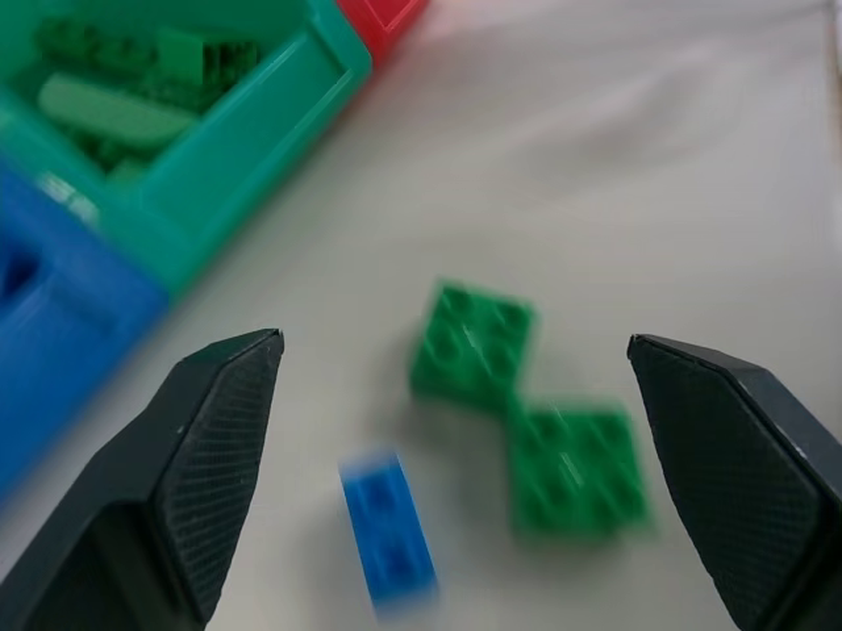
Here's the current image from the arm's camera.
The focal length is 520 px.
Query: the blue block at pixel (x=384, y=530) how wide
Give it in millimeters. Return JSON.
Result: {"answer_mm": 16}
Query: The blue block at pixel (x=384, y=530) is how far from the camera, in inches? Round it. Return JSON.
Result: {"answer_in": 5}
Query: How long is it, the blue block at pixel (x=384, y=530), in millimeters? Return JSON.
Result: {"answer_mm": 36}
